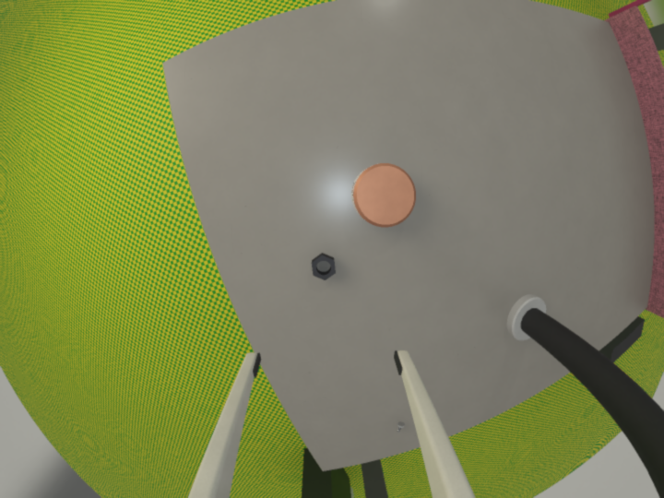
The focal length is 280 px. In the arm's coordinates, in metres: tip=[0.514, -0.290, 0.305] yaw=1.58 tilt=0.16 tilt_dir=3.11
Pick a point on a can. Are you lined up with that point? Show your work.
Can: pixel (384, 195)
Where the gripper would land: (324, 260)
Offset right in the picture ≈ 0.077 m
Offset up in the picture ≈ 0.090 m
Picture right, in the arm's axes = (cos(yaw), sin(yaw)) = (cos(1.58), sin(1.58)) = (-0.009, 1.000)
Picture up, in the arm's axes = (-sin(yaw), cos(yaw)) = (-1.000, -0.009)
Move = offset right * picture right + offset up * picture up = 0.077 * (-0.009, 1.000) + 0.090 * (-1.000, -0.009) = (-0.091, 0.076) m
Goal = tip + move = (0.514, -0.290) + (-0.091, 0.076) = (0.423, -0.214) m
Length of the move = sqrt((-0.091)^2 + 0.076^2) = 0.119 m
Lined up (within 0.02 m)? 0.119 >= 0.02, so no
